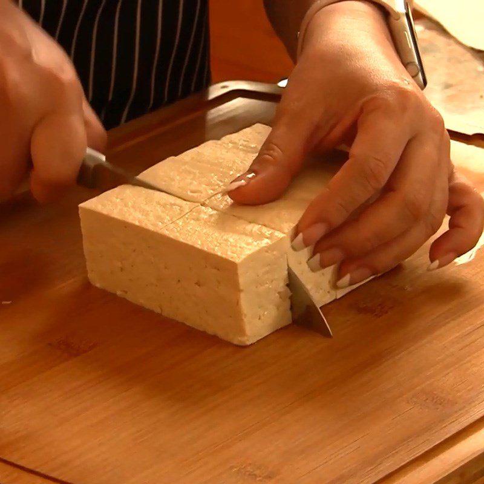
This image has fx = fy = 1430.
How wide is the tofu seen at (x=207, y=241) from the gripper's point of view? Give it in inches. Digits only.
3.4
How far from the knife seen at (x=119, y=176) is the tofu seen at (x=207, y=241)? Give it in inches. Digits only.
3.0
